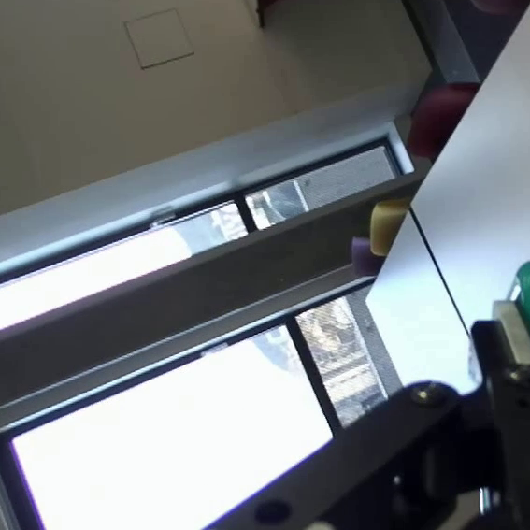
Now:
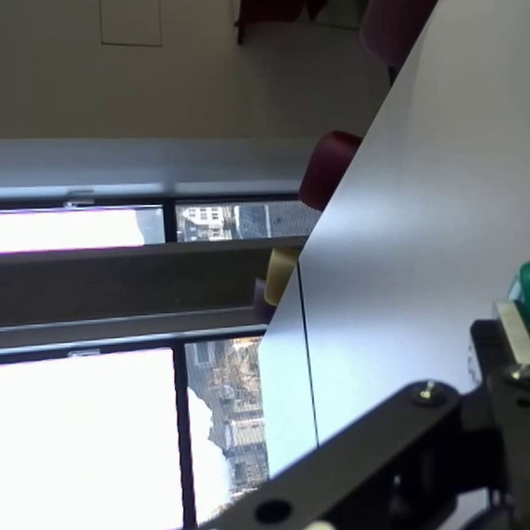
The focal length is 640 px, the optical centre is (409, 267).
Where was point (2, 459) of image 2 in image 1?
[179, 457]
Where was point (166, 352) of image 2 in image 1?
[282, 328]
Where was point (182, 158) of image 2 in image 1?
[239, 152]
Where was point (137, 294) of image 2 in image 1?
[244, 285]
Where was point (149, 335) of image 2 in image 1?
[265, 317]
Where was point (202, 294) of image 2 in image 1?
[299, 268]
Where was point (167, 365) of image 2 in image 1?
[287, 339]
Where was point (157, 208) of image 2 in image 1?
[230, 204]
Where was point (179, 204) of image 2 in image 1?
[249, 194]
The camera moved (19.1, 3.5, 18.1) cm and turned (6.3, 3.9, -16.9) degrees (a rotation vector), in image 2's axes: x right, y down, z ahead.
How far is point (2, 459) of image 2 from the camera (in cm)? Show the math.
In image 1: (179, 457)
Lens distortion: small
Corrected for the turn = (179, 457) rotated by (-6.3, -3.9, 16.9) degrees = (61, 454)
Parallax in x = 61 - 2 = 59 px
Pixels from centre = 61 - 409 = -348 px
Depth = (focal length * move right - pixels from centre * move ahead) / parallax = (640 * 19.1 - (-348) * 18.1) / 59 = (12224 - (-6298.8)) / 59 = 18522.8 / 59 = 313.9 cm
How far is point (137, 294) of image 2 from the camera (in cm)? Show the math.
In image 1: (244, 285)
Lens distortion: small
Corrected for the turn = (244, 285) rotated by (-6.3, -3.9, 16.9) degrees = (188, 299)
Parallax in x = 188 - 137 = 51 px
Pixels from centre = 188 - 409 = -221 px
Depth = (focal length * move right - pixels from centre * move ahead) / parallax = (640 * 19.1 - (-221) * 18.1) / 51 = (12224 - (-4000.1)) / 51 = 16224.1 / 51 = 318.1 cm
